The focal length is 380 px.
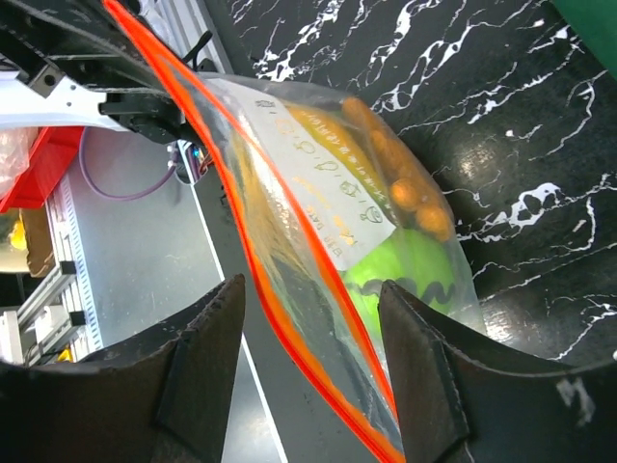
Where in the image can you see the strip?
(339, 290)

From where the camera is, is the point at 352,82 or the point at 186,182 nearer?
the point at 352,82

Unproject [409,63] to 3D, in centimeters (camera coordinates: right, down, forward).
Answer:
(9.5, -16.8, 36.7)

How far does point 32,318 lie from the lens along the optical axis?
83.4 centimetres

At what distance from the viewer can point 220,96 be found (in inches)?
6.46

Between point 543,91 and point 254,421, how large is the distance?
45.3 cm

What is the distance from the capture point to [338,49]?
415mm

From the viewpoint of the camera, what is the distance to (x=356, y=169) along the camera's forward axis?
221 millimetres

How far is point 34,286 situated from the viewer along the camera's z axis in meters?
2.348

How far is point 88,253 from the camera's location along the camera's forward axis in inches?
28.26

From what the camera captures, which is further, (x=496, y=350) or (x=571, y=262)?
(x=571, y=262)

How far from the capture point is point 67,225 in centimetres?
77.6

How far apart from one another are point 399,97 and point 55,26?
28.5 cm

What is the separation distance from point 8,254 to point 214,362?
1.483 metres

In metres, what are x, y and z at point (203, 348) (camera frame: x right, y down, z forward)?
(-0.027, 0.029, 0.095)

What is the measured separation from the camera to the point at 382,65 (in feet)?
1.257

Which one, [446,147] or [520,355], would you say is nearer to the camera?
[520,355]

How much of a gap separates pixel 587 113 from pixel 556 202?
0.227 feet
